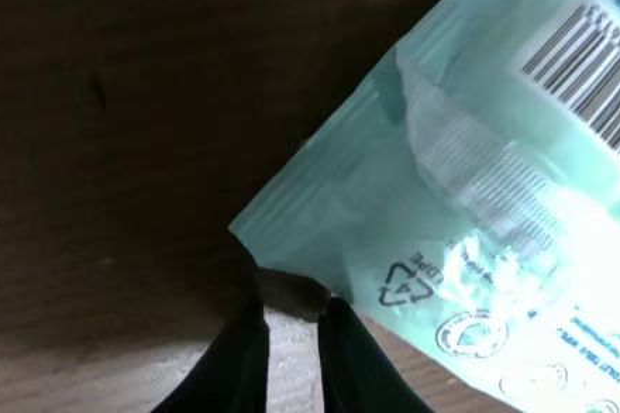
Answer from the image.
Prompt: What's the camera depth reading for the mint-green packet at (503, 196)?
Response: That's 67 mm.

Prompt: Relative to my gripper, is the mint-green packet at (503, 196) on the left or the right?
Response: Right for the mint-green packet at (503, 196).

